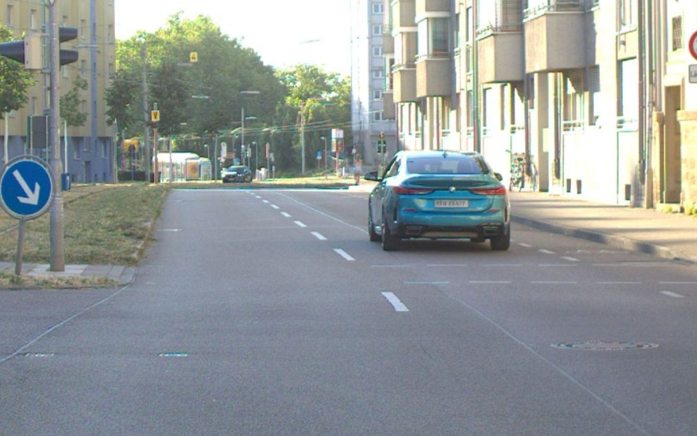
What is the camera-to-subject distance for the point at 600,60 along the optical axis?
53.8 m

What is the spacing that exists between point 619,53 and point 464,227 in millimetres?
20373

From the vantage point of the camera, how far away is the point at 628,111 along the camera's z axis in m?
50.8

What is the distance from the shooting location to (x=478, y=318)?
20.0 metres

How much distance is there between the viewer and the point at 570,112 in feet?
194

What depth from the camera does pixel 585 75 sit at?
57.2 meters

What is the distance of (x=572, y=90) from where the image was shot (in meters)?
59.0

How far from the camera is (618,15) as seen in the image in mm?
51959

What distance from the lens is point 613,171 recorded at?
5276 cm

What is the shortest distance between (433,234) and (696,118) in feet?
45.2

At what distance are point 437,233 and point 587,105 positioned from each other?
25.1 meters

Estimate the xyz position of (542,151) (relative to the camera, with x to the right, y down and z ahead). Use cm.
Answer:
(529, -182, 6438)

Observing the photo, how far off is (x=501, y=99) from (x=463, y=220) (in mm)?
41854

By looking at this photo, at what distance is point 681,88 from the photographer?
4565cm

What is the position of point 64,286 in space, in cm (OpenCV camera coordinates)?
(-291, 71, 2398)

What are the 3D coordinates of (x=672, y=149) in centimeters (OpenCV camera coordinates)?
(631, -133, 4600)
